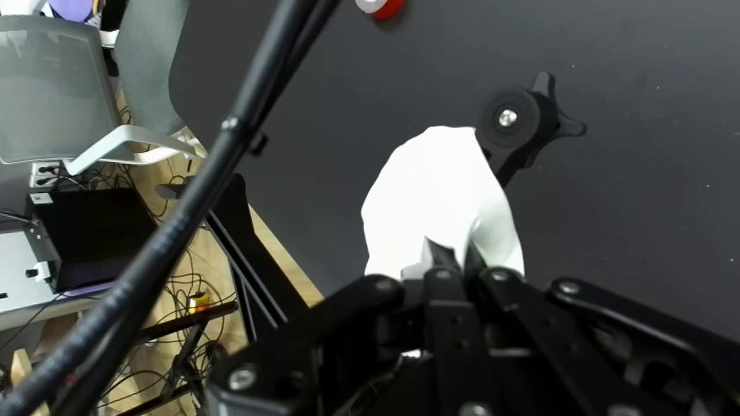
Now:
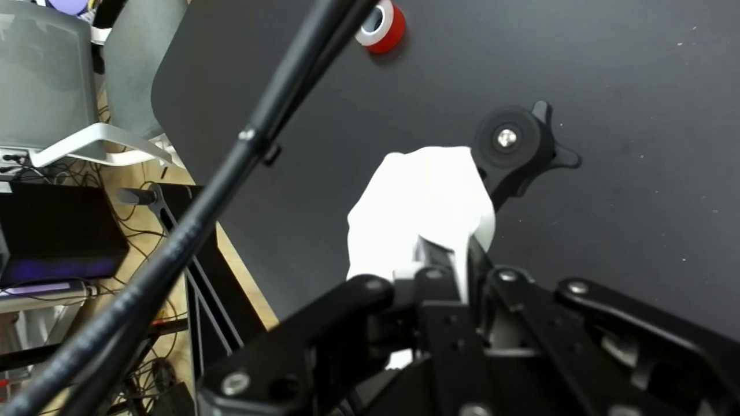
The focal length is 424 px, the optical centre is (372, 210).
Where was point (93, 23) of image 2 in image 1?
[101, 27]
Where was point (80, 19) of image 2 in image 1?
[88, 25]
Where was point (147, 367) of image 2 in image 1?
[201, 350]
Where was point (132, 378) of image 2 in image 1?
[189, 361]
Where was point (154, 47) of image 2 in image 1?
[163, 43]
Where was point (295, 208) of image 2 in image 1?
[321, 186]
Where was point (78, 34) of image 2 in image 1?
[88, 40]
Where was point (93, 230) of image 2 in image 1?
[132, 229]
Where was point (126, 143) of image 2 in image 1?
[150, 141]
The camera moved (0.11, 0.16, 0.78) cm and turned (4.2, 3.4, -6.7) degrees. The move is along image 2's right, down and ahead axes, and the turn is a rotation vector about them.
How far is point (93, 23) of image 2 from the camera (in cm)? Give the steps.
Same point in image 1: (101, 27)
Lens distortion: small
With the camera's turn undone = (101, 27) rotated by (-4.2, -3.4, 6.7) degrees = (96, 25)
Shift in x = 96 − 93 = 3 px, too small to triangulate
Estimated depth ≈ 148.0 cm
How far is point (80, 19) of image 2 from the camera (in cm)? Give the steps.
Same point in image 1: (88, 25)
Lens distortion: small
With the camera's turn undone = (88, 25) rotated by (-4.2, -3.4, 6.7) degrees = (82, 21)
Shift in x = 82 − 80 = 2 px, too small to triangulate
Estimated depth ≈ 147.9 cm
